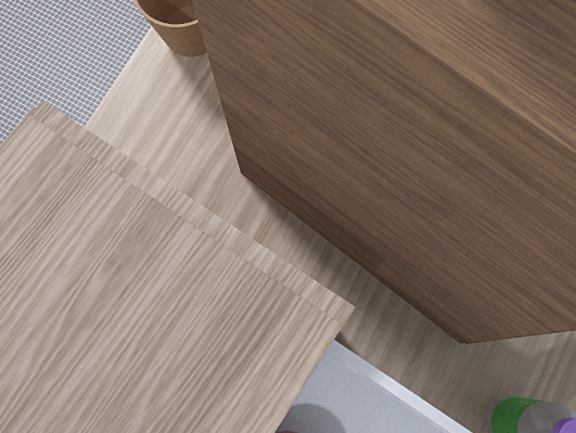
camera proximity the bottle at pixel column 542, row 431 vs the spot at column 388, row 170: the spot at column 388, row 170
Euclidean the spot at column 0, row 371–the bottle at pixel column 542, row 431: 0.382 m
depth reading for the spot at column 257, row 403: 0.389 m
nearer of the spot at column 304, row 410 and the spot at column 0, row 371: the spot at column 0, row 371
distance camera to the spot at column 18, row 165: 0.427 m
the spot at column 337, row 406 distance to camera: 0.472 m
